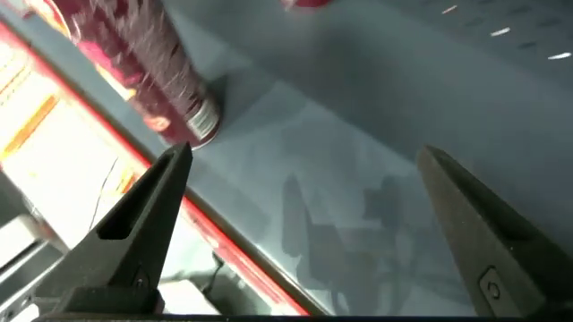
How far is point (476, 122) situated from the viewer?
0.912ft

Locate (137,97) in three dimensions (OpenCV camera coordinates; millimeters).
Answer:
(-103, -44, 202)

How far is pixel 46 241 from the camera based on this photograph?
1.327 feet

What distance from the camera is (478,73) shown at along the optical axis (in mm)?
298

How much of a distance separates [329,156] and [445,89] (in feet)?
0.461

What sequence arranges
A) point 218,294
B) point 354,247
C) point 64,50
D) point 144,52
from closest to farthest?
1. point 144,52
2. point 354,247
3. point 64,50
4. point 218,294

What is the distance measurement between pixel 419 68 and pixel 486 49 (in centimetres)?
7.4

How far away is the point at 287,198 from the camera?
0.861ft

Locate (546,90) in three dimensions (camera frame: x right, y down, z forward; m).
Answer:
(0.254, -0.068, 0.282)

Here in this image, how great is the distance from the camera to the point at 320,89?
12.14 inches

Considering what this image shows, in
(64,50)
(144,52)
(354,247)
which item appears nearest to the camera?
(144,52)

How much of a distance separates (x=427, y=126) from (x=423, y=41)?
0.109 metres

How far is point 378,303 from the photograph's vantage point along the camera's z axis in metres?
0.222

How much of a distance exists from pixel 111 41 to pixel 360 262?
0.750ft

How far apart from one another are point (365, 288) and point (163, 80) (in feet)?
0.712

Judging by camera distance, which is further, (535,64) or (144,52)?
(535,64)

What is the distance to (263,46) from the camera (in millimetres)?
340

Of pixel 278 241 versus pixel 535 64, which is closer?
pixel 278 241

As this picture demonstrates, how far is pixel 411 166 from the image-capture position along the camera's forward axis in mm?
265

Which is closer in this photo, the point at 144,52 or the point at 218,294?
the point at 144,52

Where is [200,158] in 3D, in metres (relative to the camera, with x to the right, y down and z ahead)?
(-0.083, -0.002, 0.286)

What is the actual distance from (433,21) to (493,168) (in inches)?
7.18

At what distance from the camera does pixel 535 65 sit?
29.2 cm
